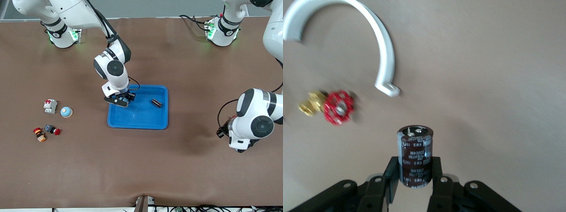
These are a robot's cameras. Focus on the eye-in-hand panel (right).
Which one is more distant from the lens: the red valve seen at column 338, row 107 or the dark brown electrolytic capacitor seen at column 414, row 157? Answer in a sentence.
Answer:
The red valve is farther.
Looking at the dark brown electrolytic capacitor seen at column 414, row 157, how wide is it? Round it. Tell me briefly.
Answer:
Roughly 3 centimeters.
In the real world, how long is the dark brown electrolytic capacitor seen at column 414, row 157? Round it. Tell me briefly.
Answer:
Estimated 5 centimeters.
